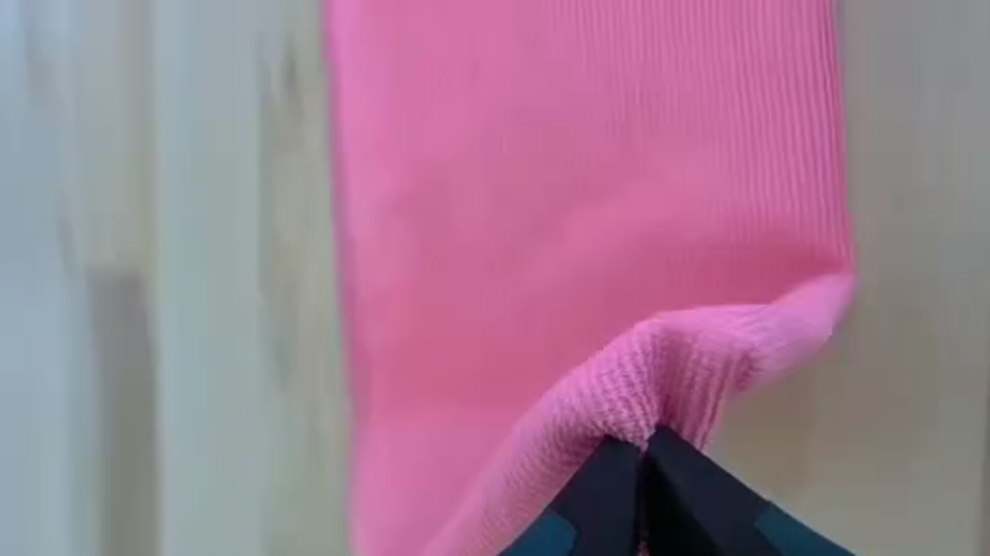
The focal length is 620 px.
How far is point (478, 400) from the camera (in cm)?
18.8
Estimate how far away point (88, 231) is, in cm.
22.0
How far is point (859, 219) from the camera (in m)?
0.160
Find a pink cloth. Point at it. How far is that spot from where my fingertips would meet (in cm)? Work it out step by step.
Where the fingertips would meet: pixel (636, 457), depth ≈ 11.0 cm
Pink cloth: pixel (596, 248), depth ≈ 17.6 cm
Ahead = object depth - fingertip depth = 17.6 - 11.0 = 6.6 cm
Right of the fingertips ≈ -0.5 cm
Down from the fingertips ≈ -4.8 cm
Straight-line distance = √(ahead² + right² + down²) = √(6.6² + (-0.5)² + (-4.8)²) = 8.2 cm
